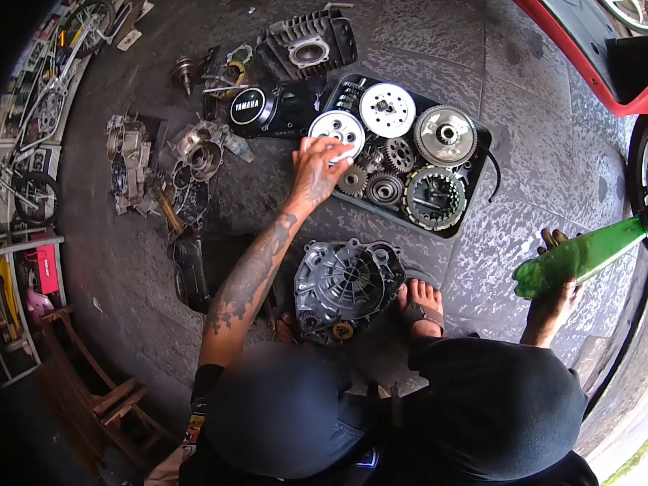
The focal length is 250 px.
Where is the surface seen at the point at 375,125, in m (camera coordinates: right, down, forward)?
(0.091, -0.218, 0.420)

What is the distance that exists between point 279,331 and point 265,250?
29.2 centimetres

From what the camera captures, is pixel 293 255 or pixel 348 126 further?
pixel 293 255

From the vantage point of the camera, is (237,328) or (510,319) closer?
(237,328)

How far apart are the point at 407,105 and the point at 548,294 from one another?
40.5cm

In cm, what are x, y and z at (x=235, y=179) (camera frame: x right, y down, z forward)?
(-22.1, -15.4, 57.7)

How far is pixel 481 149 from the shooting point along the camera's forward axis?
41.8 centimetres

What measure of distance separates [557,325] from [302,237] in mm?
510

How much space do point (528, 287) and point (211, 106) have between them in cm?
80.0

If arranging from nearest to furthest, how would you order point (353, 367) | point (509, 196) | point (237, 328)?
1. point (237, 328)
2. point (509, 196)
3. point (353, 367)

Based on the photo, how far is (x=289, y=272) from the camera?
55.7 centimetres

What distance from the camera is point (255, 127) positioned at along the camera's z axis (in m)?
0.534

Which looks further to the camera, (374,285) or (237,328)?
(374,285)

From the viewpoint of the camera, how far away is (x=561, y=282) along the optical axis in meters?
0.187

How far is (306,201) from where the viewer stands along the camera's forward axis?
373mm

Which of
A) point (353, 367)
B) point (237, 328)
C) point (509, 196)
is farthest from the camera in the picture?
point (353, 367)

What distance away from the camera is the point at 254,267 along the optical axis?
1.111 ft

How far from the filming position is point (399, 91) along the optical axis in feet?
1.306

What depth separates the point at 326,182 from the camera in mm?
381

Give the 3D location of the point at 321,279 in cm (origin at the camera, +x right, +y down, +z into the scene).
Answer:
(-0.6, 7.8, 53.8)

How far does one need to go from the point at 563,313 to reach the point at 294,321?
1.713ft

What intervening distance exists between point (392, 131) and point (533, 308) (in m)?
0.388

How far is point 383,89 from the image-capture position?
1.303 feet
